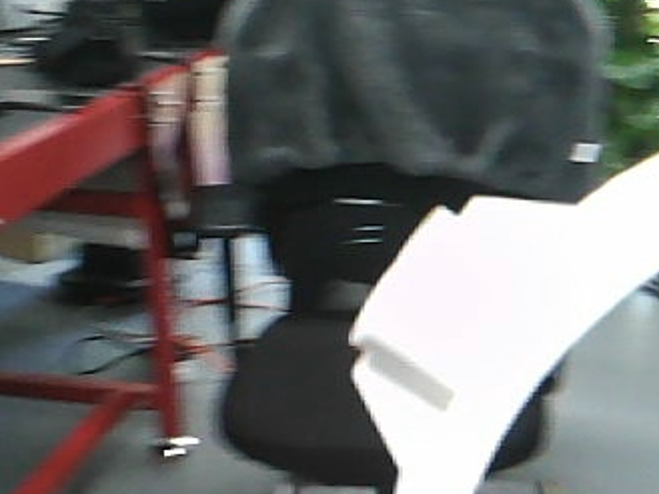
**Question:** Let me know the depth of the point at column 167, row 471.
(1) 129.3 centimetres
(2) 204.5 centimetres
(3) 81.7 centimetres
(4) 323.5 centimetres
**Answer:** 2

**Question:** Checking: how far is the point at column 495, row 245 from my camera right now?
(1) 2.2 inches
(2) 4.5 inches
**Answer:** 2

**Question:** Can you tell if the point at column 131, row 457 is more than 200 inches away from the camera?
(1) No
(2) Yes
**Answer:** 1

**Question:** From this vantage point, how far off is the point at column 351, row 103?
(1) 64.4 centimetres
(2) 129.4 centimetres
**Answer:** 2

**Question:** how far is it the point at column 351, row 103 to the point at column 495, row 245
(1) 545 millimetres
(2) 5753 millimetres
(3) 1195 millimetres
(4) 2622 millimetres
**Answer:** 3

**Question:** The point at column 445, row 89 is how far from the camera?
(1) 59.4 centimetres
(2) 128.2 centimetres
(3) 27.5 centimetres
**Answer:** 2

